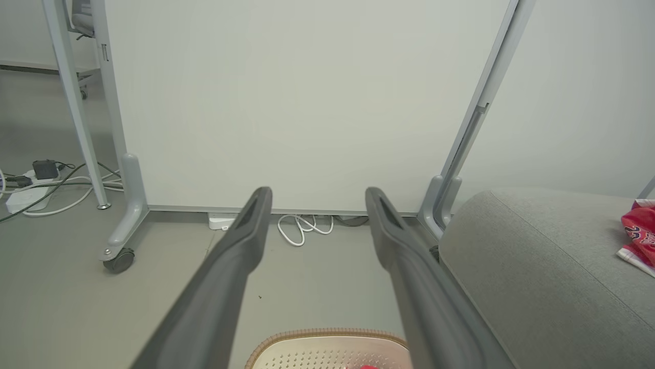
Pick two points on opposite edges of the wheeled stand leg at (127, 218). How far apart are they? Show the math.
True size ≈ 28.2 cm
Opposite edges: (115, 272), (139, 165)
Size in the image = √((139 − 115)² + (272 − 165)²) = 110 px
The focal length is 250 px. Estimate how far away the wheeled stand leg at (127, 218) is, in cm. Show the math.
Depth = focal length × true size ÷ size in the image = 250 × 28.2 ÷ 110 = 64.1 cm
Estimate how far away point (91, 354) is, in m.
0.448
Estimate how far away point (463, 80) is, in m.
0.713
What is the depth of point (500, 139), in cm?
83.6
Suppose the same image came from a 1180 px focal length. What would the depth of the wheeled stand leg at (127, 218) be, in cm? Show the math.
Depth = focal length × true size ÷ size in the image = 1180 × 28.2 ÷ 110 = 302.5 cm
